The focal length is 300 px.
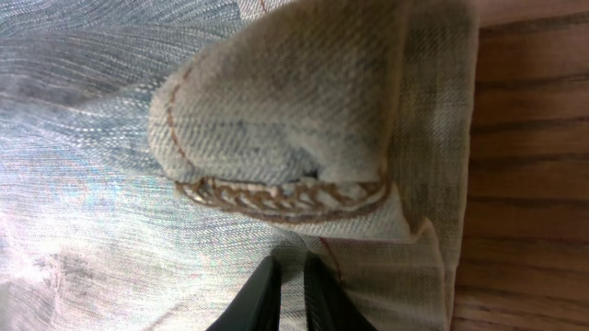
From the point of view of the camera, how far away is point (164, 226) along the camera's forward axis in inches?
4.79

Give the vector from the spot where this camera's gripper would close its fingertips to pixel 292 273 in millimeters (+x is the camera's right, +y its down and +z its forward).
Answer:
(0, 2, 5)

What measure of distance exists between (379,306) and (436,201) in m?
0.037

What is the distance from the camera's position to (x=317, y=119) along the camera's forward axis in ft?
0.238

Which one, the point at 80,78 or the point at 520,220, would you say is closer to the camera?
the point at 520,220

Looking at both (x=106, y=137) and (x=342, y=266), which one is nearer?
(x=342, y=266)

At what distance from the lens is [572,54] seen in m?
0.062

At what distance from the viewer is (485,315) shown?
8.5 centimetres

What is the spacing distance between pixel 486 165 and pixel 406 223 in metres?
0.025

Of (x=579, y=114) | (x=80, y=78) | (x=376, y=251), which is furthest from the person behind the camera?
(x=80, y=78)

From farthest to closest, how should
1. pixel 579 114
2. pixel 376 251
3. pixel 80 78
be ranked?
pixel 80 78 > pixel 376 251 > pixel 579 114

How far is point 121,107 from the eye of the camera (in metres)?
0.113

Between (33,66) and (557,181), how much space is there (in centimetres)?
18.7

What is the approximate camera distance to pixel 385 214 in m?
0.080

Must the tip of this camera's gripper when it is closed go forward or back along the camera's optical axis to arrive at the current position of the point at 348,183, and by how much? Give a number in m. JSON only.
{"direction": "back", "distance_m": 0.018}

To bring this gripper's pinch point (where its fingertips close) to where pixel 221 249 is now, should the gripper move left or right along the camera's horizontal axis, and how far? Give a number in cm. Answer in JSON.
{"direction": "left", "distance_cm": 2.6}

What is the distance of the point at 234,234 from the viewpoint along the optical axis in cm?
10.8

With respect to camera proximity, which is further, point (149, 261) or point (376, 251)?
point (149, 261)

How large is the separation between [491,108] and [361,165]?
0.033m

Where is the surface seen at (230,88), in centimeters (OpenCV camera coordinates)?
(-1.6, -1.9, 7.6)

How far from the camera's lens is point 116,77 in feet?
0.368

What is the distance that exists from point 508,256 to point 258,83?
7.9 cm

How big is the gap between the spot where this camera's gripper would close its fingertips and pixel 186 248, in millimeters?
49

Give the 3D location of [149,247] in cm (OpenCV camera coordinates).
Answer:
(-6.2, 3.6, 13.0)

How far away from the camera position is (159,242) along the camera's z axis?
0.413 feet

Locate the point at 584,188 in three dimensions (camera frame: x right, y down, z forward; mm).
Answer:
(67, 5, 68)
